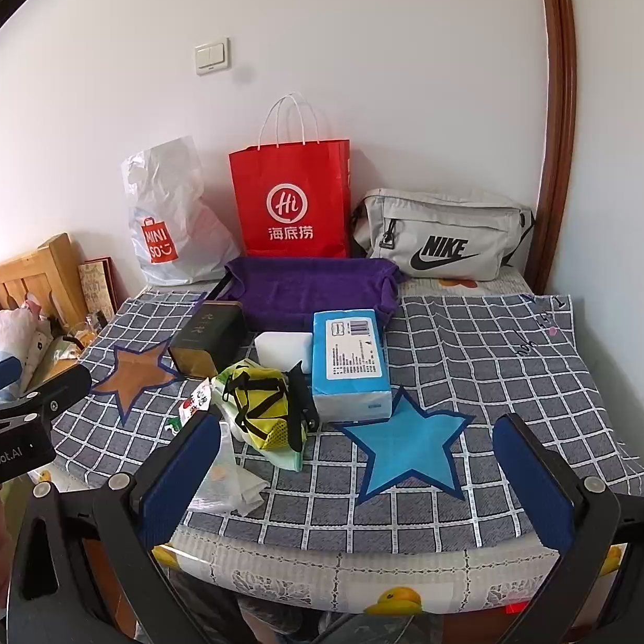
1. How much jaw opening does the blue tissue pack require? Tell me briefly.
My estimate is 0.088 m.
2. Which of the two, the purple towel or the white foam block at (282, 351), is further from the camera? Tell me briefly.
The more distant is the purple towel.
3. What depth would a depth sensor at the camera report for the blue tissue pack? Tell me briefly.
0.354 m, roughly.
